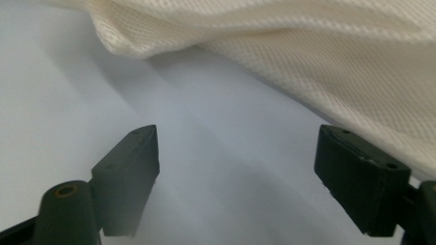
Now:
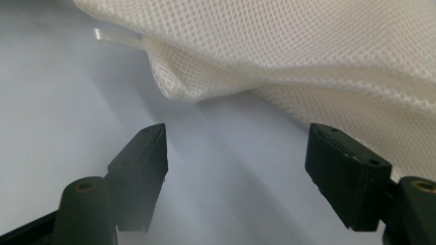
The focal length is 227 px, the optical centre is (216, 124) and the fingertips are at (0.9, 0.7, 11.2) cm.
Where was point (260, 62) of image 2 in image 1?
[200, 10]
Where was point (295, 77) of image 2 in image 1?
[236, 21]
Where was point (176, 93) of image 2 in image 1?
[120, 48]
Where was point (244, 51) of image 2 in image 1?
[183, 0]
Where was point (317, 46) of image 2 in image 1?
out of view
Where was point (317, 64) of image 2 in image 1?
[254, 5]
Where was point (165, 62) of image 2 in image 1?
[107, 19]
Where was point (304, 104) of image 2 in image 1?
[256, 53]
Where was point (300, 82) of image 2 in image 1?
[242, 26]
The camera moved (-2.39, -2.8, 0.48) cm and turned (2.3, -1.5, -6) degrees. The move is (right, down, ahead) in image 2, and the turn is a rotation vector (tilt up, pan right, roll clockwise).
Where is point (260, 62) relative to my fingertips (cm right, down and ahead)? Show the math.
In image 1: (200, 10)
Lens distortion: small
Corrected for the turn = (200, 10) rotated by (-2.3, 1.5, 6) degrees = (217, 21)
Parallax in x = 217 − 260 = -43 px
Pixels from centre = 217 − 216 = 1 px
Depth = (focal length × move right − pixels from centre × move ahead) / parallax = (227 × (-2.39) − 1 × 0.48) / (-43) = (-542.53 − 0.48) / (-43) = -543.01 / (-43) = 12.6 cm
Right of the camera = (x − centre x) × depth / focal length = (260 − 216) × 12.6 / 227 = 2.4 cm
Down from the camera = (y − centre y) × depth / focal length = (62 − 124) × 12.6 / 227 = -3.4 cm
Offset = (right, down, depth) − fingertips = (2.4, -3.4, 12.6) − (0.9, 0.7, 11.2) = (1.5, -4.1, 1.4) cm
Between the fingers? no
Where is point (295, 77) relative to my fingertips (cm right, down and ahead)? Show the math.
In image 1: (236, 21)
Lens distortion: small
Corrected for the turn = (236, 21) rotated by (-2.3, 1.5, 6) degrees = (252, 34)
Parallax in x = 252 − 295 = -43 px
Pixels from centre = 252 − 216 = 36 px
Depth = (focal length × move right − pixels from centre × move ahead) / parallax = (227 × (-2.39) − 36 × 0.48) / (-43) = (-542.53 − 17.28) / (-43) = -559.81 / (-43) = 13.0 cm
Right of the camera = (x − centre x) × depth / focal length = (295 − 216) × 13.0 / 227 = 4.5 cm
Down from the camera = (y − centre y) × depth / focal length = (77 − 124) × 13.0 / 227 = -2.7 cm
Offset = (right, down, depth) − fingertips = (4.5, -2.7, 13.0) − (0.9, 0.7, 11.2) = (3.6, -3.4, 1.8) cm
Between the fingers? no
